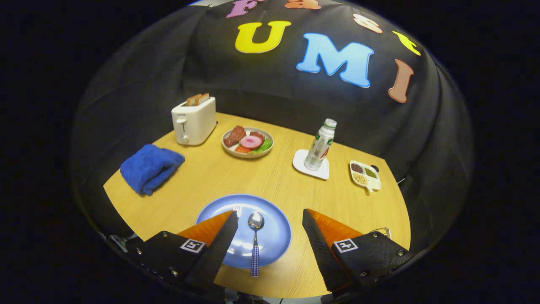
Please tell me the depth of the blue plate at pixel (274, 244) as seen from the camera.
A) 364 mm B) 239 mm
B

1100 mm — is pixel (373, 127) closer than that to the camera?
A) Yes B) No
A

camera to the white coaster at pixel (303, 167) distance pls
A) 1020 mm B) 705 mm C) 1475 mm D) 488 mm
D

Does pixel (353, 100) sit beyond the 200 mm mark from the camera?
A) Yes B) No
A

